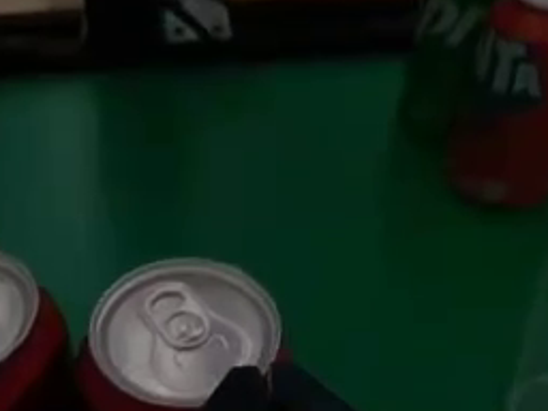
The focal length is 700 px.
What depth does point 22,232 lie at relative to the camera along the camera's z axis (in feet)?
1.30

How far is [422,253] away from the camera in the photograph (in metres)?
0.40

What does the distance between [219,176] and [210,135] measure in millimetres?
47

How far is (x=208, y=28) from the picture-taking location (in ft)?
1.83

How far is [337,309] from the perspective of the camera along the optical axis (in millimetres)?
366

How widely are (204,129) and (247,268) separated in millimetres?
138

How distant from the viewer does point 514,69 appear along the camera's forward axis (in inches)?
14.62

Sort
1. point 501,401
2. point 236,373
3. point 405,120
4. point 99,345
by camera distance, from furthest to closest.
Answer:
point 405,120 → point 501,401 → point 99,345 → point 236,373

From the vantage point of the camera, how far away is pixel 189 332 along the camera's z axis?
0.19 m

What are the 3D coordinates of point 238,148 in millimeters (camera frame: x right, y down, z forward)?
(-25, -37, 472)

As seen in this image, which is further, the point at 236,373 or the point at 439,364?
the point at 439,364

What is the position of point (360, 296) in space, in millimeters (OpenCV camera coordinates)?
(44, 48, 373)

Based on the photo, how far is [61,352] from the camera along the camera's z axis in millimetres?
201

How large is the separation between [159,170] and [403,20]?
0.862 feet

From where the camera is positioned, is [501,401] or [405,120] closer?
[501,401]

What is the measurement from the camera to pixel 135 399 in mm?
173

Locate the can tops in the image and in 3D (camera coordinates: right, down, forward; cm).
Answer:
(178, 339), at (-2.6, 3.7, 18.9)

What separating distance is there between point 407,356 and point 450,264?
0.236 ft
